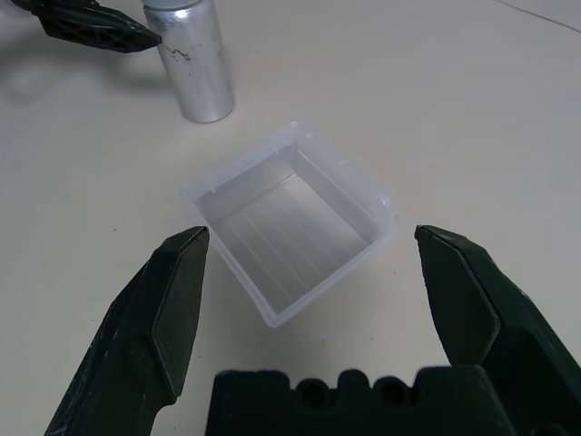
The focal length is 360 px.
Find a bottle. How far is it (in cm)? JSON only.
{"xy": [186, 23], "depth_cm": 28.1}
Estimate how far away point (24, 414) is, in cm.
21.5
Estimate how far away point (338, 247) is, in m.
0.26
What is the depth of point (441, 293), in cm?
10.4
